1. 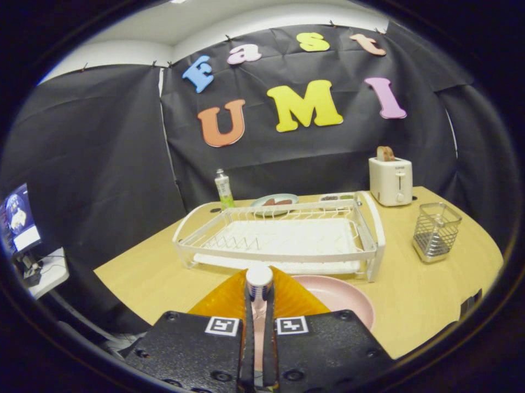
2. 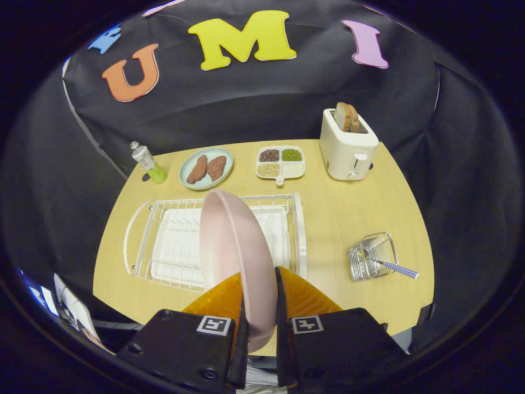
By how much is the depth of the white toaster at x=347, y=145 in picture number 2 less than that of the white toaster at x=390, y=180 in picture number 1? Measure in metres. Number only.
0.062
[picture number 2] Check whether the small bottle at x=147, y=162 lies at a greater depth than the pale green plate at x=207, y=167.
no
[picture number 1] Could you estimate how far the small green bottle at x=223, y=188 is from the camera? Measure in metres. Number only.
0.705
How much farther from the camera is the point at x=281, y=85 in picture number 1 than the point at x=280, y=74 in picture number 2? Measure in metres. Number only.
0.281
